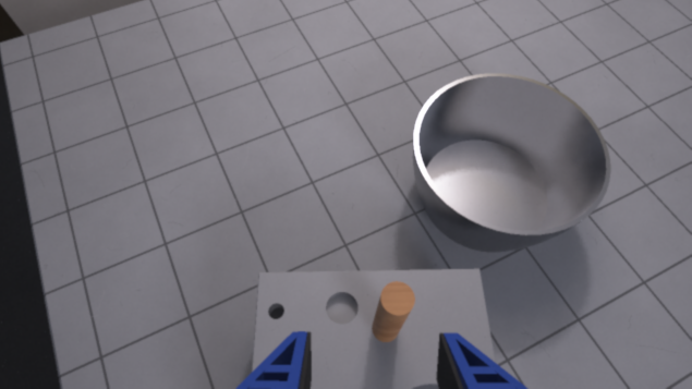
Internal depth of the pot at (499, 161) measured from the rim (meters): 0.056 m
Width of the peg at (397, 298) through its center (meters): 0.013 m
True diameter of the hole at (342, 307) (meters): 0.016 m
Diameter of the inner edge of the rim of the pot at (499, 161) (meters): 0.111 m
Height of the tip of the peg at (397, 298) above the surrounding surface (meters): 0.055 m
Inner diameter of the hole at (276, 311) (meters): 0.008 m
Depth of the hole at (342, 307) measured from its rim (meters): 0.005 m
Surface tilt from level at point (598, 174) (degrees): 85 deg
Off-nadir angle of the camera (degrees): 28 deg
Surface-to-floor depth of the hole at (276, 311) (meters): 0.009 m
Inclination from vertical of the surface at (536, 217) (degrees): 89 deg
